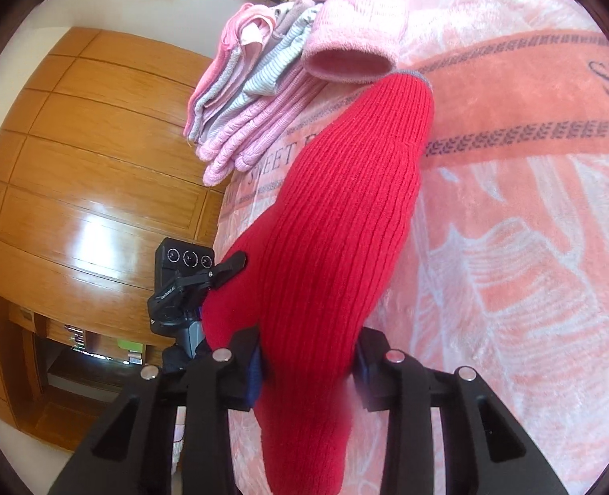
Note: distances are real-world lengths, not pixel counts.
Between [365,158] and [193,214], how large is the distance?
5.518 feet

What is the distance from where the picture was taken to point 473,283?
0.120m

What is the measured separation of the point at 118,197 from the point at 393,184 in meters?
1.733

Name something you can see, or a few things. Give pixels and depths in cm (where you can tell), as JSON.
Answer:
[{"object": "wooden wardrobe", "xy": [88, 168]}, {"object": "pink blanket", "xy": [508, 236], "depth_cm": 10.6}, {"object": "pink knit roll", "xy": [348, 52], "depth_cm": 22.1}, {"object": "red knit sweater", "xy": [340, 228], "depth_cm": 9.0}]

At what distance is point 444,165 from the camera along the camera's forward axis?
0.154 m

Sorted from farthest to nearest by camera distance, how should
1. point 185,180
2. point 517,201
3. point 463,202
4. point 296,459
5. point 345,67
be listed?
1. point 185,180
2. point 345,67
3. point 463,202
4. point 517,201
5. point 296,459

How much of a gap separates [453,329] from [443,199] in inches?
3.52

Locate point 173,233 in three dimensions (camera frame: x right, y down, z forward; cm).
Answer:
(-88.5, -9.7, 149.3)

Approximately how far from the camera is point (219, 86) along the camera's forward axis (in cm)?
37.2

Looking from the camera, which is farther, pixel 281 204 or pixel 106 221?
pixel 106 221

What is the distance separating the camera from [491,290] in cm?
10.9

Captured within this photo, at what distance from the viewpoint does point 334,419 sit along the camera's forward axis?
0.280ft

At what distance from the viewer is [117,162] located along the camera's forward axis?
122.3 centimetres

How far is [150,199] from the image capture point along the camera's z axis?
138.9 cm

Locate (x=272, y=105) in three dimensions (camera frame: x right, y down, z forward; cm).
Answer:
(-5.7, -24.9, 37.7)

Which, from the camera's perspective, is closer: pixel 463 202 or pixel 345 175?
pixel 345 175

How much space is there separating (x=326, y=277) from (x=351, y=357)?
0.112 ft

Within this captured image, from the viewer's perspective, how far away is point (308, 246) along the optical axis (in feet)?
0.295
